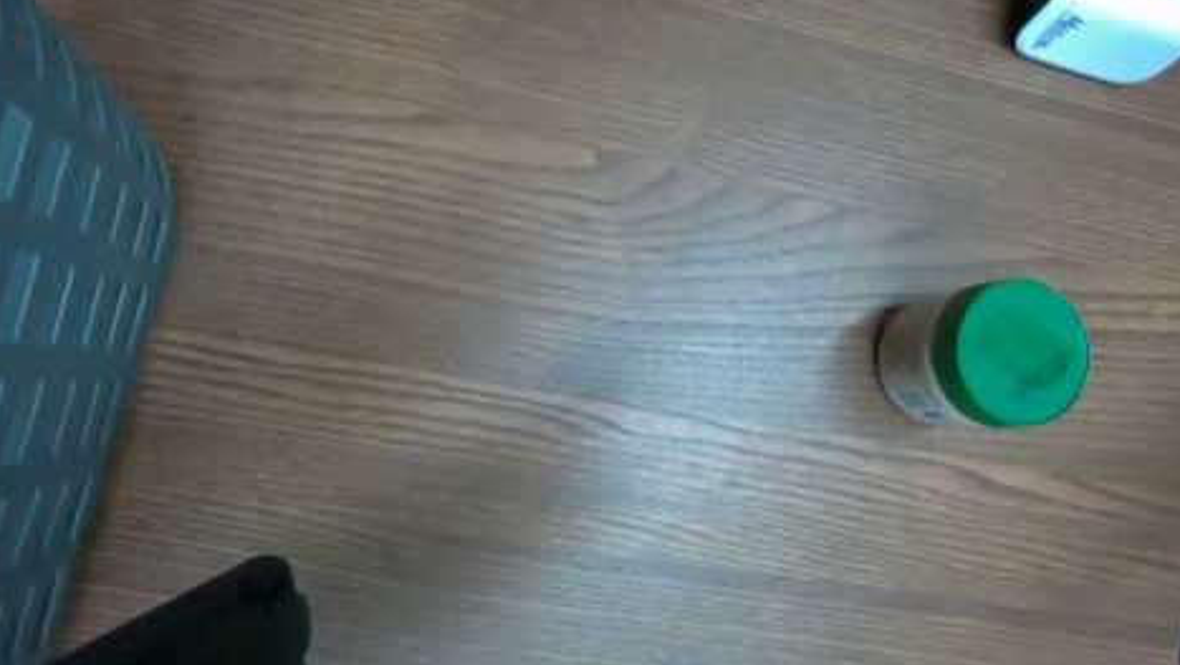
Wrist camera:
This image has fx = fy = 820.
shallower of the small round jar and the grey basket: grey basket
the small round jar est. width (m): 0.06
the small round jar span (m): 0.10
